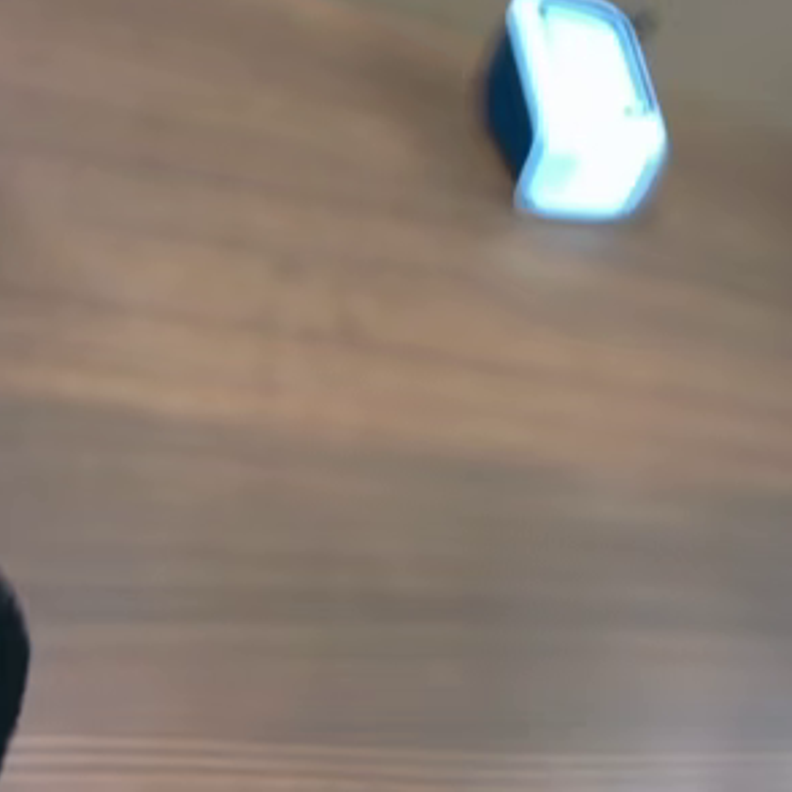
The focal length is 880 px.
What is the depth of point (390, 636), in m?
0.320
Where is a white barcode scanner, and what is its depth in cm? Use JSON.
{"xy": [574, 112], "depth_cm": 51.4}
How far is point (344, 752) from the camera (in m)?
0.286
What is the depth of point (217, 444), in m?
0.345
